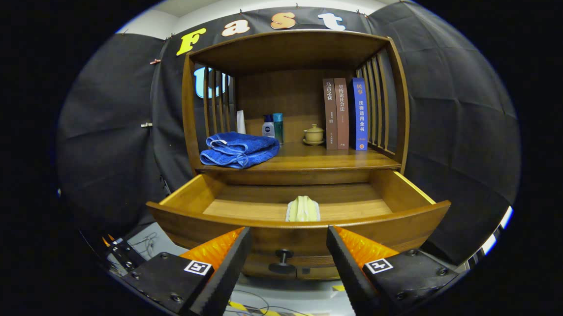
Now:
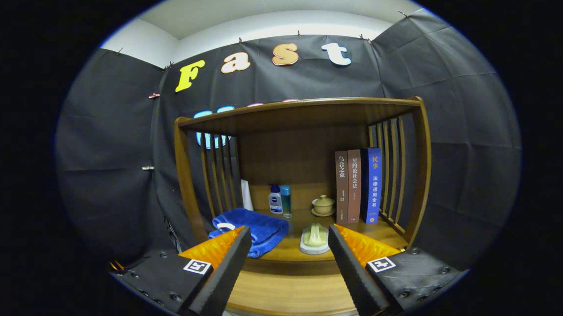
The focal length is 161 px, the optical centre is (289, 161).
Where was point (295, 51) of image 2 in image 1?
[292, 18]
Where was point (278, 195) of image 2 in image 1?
[271, 124]
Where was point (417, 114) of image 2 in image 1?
[389, 47]
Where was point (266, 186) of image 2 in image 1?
[260, 119]
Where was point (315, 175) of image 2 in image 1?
[307, 108]
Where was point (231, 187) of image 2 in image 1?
[227, 119]
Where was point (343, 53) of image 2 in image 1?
[339, 21]
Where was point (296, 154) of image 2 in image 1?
[289, 91]
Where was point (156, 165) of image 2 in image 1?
[154, 122]
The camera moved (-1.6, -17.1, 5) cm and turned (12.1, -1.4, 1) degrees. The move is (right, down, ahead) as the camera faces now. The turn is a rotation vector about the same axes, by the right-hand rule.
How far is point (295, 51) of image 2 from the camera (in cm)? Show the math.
In image 1: (292, 18)
Lens distortion: too large to triangulate
Depth ~ 90.0 cm
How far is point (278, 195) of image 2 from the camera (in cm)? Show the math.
In image 1: (271, 124)
Lens distortion: too large to triangulate
Depth ~ 59.2 cm
